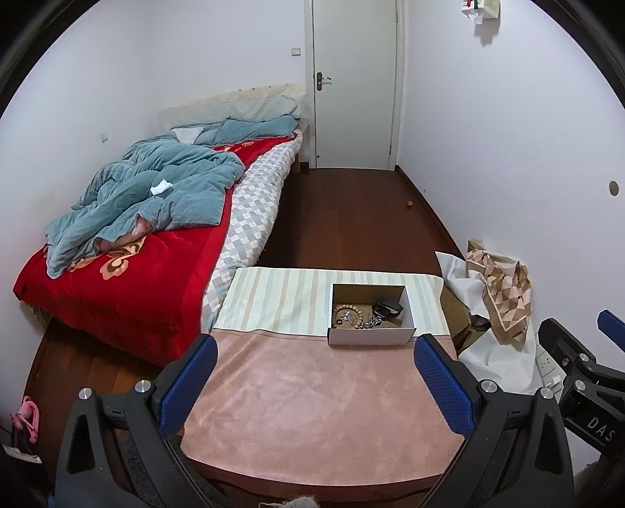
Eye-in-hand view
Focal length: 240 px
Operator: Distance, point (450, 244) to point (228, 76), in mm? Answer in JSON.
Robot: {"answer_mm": 2455}
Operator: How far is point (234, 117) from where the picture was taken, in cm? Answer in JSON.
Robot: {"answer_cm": 191.3}
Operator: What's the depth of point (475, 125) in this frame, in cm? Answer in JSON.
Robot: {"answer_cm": 93.2}
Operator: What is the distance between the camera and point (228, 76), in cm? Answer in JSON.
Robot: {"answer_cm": 168.3}
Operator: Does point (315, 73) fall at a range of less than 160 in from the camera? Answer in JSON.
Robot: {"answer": true}
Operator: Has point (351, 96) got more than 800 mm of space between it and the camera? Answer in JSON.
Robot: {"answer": true}
